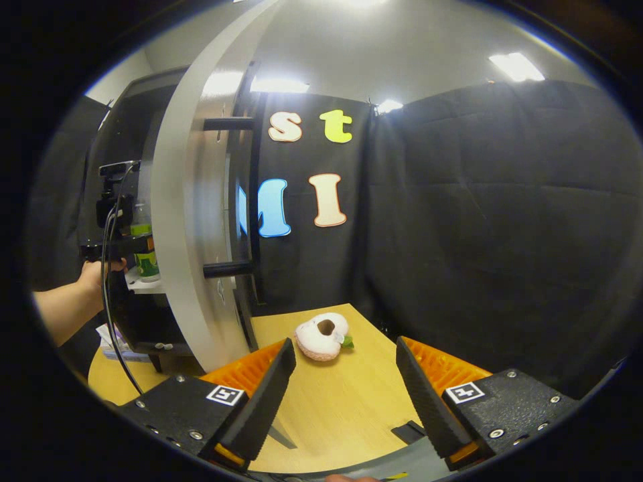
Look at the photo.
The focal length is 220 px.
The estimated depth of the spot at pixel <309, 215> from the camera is ninety-nine centimetres.
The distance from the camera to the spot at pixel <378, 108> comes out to one hundred seventeen centimetres.
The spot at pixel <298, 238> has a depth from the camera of ninety-seven centimetres.
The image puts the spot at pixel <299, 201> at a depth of ninety-eight centimetres.
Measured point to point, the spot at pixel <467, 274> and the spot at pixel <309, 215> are seventy-six centimetres apart.
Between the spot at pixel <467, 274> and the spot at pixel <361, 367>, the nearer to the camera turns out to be the spot at pixel <361, 367>.
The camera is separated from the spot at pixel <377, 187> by one hundred five centimetres.
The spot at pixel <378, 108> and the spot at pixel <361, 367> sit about one hundred sixty-two centimetres from each other.
